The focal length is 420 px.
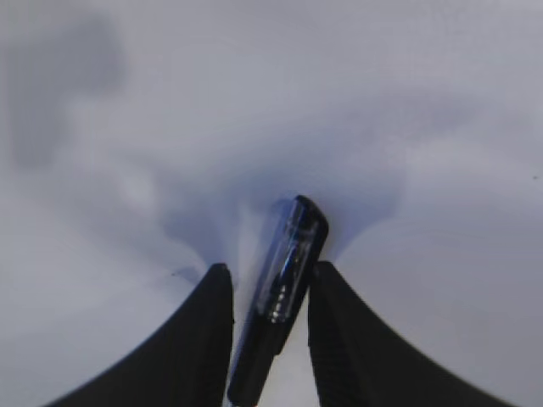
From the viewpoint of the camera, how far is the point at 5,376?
12.9cm

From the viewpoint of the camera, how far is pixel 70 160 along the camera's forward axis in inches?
4.62

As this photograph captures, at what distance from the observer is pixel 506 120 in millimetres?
126

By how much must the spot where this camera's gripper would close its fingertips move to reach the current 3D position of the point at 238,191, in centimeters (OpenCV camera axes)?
(-0.9, -2.4, 0.2)

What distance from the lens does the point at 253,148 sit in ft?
0.397

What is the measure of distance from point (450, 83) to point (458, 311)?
0.074 meters

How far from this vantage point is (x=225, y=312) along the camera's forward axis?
0.100 meters

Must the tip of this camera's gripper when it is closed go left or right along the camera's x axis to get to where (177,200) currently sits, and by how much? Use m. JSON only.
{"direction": "left", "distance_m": 0.027}

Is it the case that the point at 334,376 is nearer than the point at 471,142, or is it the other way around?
the point at 334,376

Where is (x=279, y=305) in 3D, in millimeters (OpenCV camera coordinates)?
(2, 35, 124)

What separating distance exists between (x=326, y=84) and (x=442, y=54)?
35mm

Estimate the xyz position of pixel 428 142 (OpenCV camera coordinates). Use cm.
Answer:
(4.7, -1.3, 12.5)

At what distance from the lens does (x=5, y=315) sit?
12.5cm

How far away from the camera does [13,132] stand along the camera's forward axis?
0.115 m

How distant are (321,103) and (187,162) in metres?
0.042

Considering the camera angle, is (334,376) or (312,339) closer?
(334,376)

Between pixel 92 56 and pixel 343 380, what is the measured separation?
0.330 feet

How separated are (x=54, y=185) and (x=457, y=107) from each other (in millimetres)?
119

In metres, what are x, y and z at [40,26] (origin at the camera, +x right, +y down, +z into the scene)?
(-0.062, -0.042, 0.111)

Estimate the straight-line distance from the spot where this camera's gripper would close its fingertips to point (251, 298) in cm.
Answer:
1.5

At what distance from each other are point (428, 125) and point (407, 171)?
1.5cm

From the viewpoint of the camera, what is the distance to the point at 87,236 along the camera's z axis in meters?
0.122

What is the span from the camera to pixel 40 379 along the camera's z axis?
5.11 inches

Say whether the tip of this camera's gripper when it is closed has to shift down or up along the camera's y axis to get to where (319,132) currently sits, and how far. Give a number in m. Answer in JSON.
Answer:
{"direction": "up", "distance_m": 0.041}
